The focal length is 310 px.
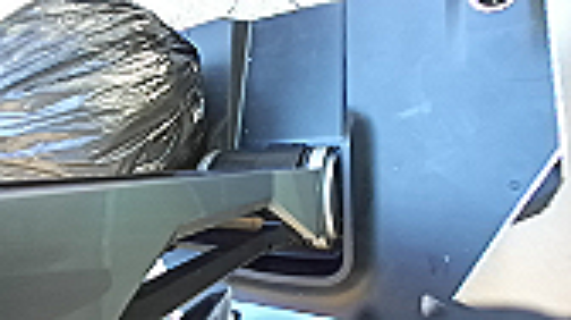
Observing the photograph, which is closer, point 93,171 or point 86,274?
point 86,274

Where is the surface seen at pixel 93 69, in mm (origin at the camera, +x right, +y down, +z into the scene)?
(-181, -86, 290)

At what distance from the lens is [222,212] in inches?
7.60

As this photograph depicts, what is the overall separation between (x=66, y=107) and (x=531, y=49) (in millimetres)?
489

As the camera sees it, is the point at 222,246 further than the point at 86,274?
Yes

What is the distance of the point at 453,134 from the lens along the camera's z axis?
36.8cm

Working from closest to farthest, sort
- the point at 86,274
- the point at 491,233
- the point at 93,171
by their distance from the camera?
the point at 86,274
the point at 93,171
the point at 491,233

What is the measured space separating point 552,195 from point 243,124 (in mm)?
415

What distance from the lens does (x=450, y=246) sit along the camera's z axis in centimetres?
35.3

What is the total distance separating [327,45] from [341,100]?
0.306ft

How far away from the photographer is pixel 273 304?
0.412 metres

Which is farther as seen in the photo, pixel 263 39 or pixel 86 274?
pixel 263 39

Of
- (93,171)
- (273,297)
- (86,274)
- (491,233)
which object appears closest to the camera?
(86,274)

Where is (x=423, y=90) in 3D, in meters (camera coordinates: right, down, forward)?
(0.174, -0.088, 0.386)

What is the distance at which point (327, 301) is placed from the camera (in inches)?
15.07

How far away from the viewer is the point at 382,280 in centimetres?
36.9

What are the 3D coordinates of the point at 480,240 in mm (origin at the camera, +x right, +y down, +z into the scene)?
(220, 90, 344)

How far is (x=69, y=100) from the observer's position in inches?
11.04

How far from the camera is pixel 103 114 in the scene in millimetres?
287

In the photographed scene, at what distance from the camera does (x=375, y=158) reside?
39.1 cm

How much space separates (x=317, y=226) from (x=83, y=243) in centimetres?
24.1

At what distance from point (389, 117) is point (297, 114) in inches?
5.57

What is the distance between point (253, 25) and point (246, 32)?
1.9cm
